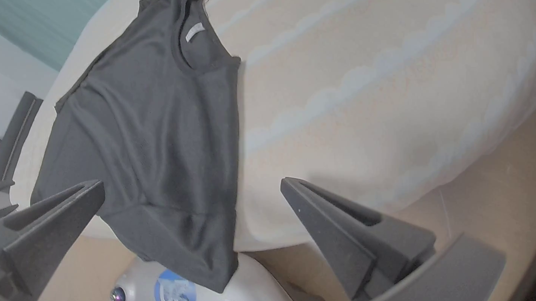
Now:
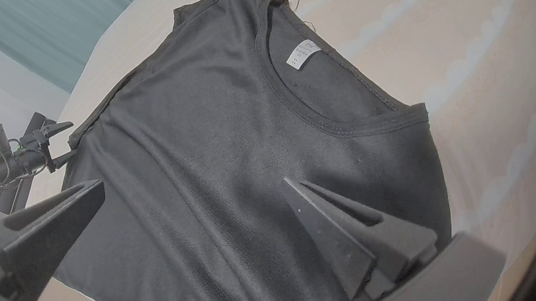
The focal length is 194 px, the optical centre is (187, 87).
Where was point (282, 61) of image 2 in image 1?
[184, 37]
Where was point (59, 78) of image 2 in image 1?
[49, 57]
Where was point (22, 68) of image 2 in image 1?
[14, 48]
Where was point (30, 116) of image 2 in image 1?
[21, 95]
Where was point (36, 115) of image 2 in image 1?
[26, 94]
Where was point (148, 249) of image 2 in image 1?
[94, 158]
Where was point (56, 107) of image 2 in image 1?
[45, 85]
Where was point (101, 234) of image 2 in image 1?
[70, 160]
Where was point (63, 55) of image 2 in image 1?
[54, 36]
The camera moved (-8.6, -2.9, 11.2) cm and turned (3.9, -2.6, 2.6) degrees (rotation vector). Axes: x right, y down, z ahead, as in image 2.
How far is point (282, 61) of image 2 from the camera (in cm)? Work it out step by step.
Match in image 1: (184, 37)
Lens distortion: too large to triangulate
Depth by eye ≈ 17.7 cm
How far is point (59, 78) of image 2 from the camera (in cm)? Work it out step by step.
Match in image 1: (49, 57)
Lens distortion: too large to triangulate
Depth by eye ≈ 219.8 cm
